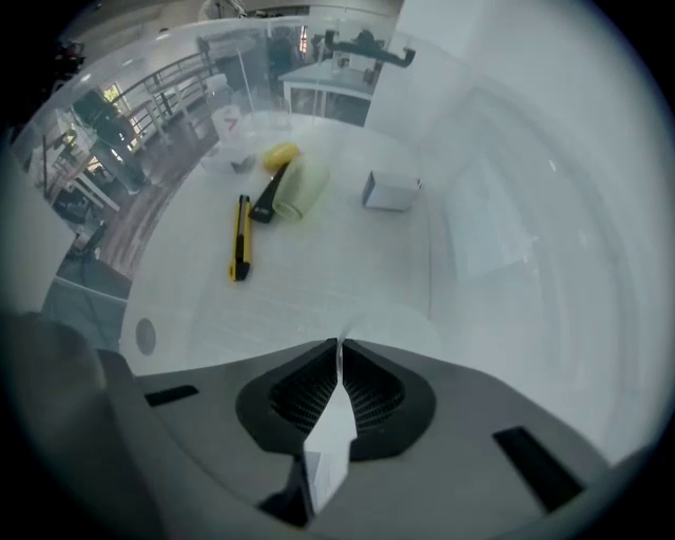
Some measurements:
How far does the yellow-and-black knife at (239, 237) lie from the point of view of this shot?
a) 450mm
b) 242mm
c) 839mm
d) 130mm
b) 242mm
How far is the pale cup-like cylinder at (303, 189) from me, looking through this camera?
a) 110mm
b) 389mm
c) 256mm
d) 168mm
c) 256mm
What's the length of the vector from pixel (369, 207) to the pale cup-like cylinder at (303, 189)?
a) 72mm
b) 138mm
b) 138mm
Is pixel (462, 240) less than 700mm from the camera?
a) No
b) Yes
b) Yes
